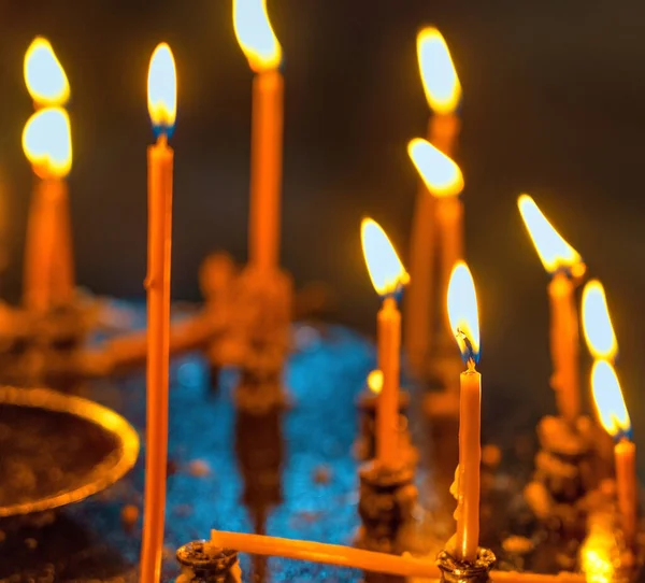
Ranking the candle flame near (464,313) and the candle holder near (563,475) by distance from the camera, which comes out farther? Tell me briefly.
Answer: The candle holder, I'd say.
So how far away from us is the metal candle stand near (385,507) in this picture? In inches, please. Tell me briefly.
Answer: Around 22.6 inches.
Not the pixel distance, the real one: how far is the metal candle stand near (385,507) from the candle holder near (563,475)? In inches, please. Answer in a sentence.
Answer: That's roughly 2.5 inches.
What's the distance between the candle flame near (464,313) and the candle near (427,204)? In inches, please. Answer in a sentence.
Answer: That's roughly 9.8 inches.
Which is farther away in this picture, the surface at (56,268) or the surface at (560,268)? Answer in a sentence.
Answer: That would be the surface at (56,268).
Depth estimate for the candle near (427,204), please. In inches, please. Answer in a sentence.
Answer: The camera is 29.2 inches from the candle near (427,204).
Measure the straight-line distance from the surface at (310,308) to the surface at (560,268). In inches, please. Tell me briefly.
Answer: approx 8.2 inches
